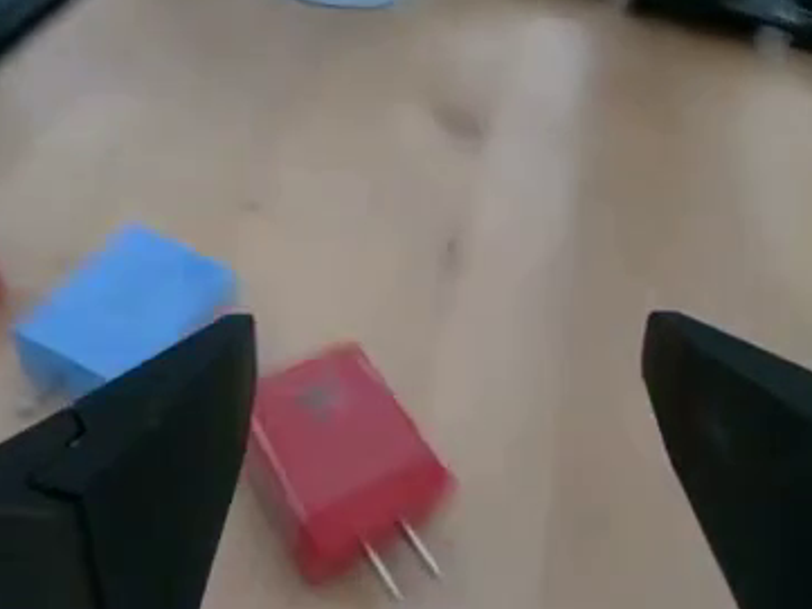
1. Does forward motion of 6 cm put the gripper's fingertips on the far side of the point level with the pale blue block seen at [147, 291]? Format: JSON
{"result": false}
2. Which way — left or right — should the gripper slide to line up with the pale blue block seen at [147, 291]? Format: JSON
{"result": "left"}
